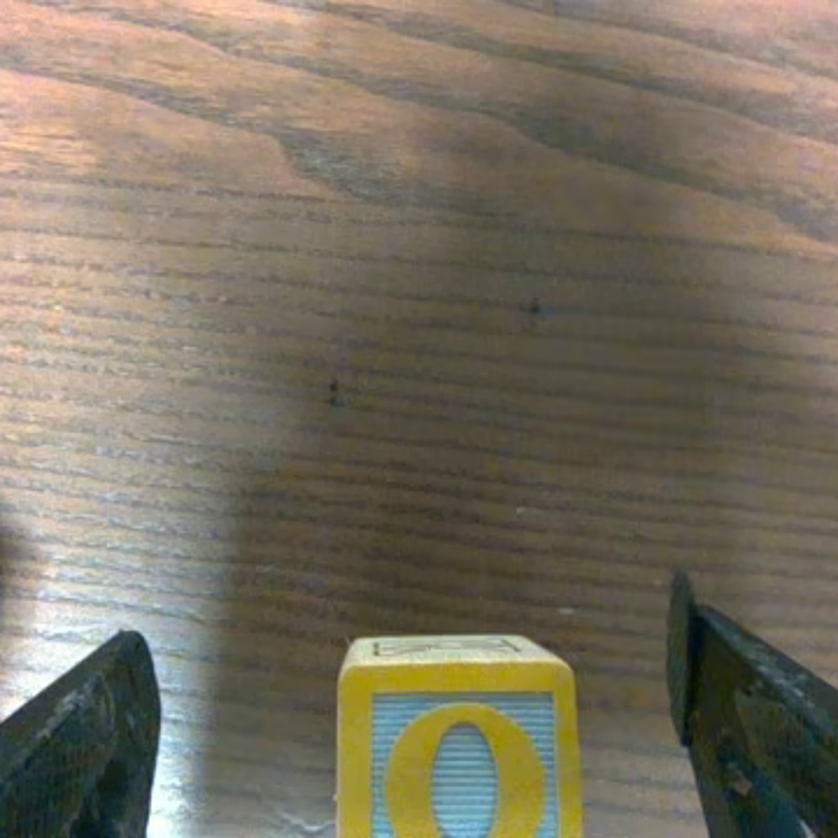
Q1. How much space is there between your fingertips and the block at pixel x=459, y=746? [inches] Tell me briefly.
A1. The block at pixel x=459, y=746 sits 0.4 in from the gripper's fingertips.

